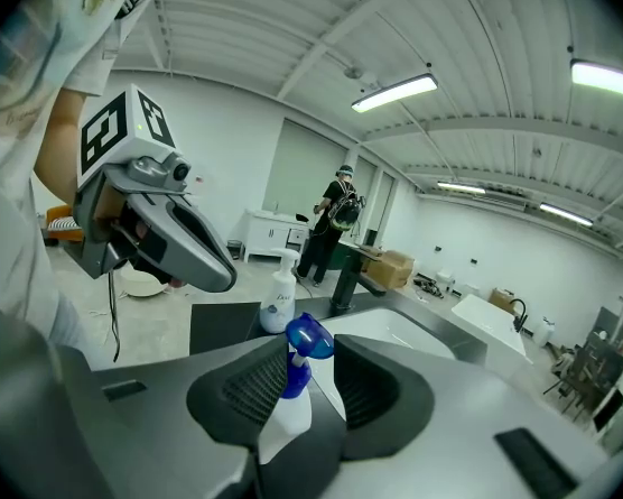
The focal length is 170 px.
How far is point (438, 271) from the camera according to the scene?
4.422 meters

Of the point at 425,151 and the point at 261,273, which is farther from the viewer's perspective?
the point at 425,151

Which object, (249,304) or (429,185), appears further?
(429,185)

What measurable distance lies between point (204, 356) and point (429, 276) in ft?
19.750

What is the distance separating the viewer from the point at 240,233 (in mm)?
2903

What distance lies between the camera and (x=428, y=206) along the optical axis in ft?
16.135

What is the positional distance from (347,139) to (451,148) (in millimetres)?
2146

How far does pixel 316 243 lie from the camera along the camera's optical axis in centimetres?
250.6

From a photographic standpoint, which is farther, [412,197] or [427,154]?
[412,197]

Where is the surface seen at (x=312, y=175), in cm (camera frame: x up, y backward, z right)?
(153.3, -335.0, 1.4)

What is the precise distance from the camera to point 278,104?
98.42 inches

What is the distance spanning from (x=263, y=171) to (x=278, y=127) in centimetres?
86.2

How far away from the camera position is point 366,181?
13.483 feet

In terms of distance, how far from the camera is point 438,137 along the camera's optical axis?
2283mm

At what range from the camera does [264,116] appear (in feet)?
8.093

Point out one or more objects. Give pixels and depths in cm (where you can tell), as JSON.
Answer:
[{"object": "pump bottle", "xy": [279, 297], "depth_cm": 31.2}, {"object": "tap", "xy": [346, 282], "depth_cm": 49.9}, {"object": "spray bottle", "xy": [288, 412]}]

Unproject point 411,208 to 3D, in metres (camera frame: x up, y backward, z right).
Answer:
(1.355, -4.985, 3.257)

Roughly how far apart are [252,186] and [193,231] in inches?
117.25
